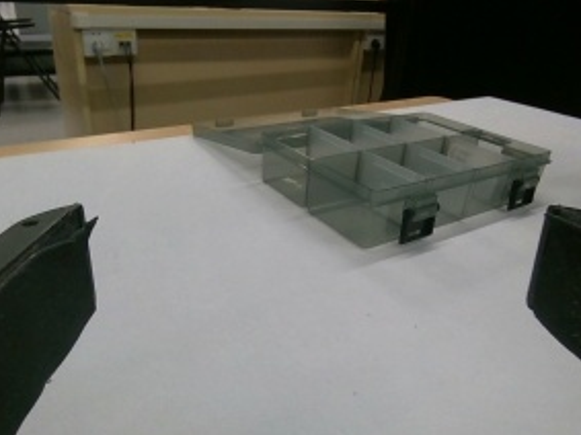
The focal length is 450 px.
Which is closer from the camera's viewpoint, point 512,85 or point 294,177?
point 294,177

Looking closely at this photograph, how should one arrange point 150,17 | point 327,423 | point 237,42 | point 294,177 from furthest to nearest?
point 237,42 → point 150,17 → point 294,177 → point 327,423

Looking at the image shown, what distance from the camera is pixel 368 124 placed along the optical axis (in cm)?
41.8

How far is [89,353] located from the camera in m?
0.192

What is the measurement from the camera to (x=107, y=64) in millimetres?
1422

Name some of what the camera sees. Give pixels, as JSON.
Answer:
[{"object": "box", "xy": [403, 173]}]

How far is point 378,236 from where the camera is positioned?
0.961ft

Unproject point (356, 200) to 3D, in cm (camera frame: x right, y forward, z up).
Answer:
(4.1, 28.8, 1.1)

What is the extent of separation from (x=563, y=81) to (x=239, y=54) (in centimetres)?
109.1

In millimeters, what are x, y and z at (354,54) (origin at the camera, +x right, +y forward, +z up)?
(251, 1787, 651)

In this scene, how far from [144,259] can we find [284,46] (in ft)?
5.056

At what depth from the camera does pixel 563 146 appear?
514mm

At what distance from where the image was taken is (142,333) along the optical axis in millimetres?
208

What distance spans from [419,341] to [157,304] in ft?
0.433

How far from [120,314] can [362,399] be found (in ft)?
0.399

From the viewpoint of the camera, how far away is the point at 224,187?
1.179 feet

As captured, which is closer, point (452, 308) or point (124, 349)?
point (124, 349)

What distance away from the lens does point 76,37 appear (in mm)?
1322
